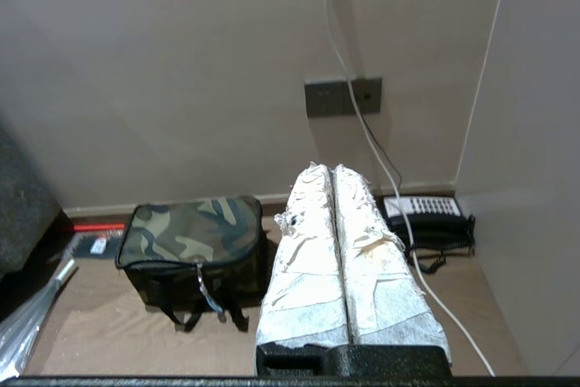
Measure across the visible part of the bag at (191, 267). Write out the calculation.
Real size ≈ 28.4 cm
Endpoints: (187, 202), (196, 323)
Size in pixels = √((196 − 187)² + (323 − 202)²) = 121 px
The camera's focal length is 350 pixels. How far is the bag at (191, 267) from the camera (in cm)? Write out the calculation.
Distance = focal length × real size / size in pixels = 350 × 28.4 / 121 = 82.1 cm
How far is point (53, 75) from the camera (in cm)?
77.2
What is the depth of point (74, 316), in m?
0.866
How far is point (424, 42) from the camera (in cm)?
73.2
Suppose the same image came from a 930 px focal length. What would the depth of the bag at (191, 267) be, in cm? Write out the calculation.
Distance = focal length × real size / size in pixels = 930 × 28.4 / 121 = 218.3 cm
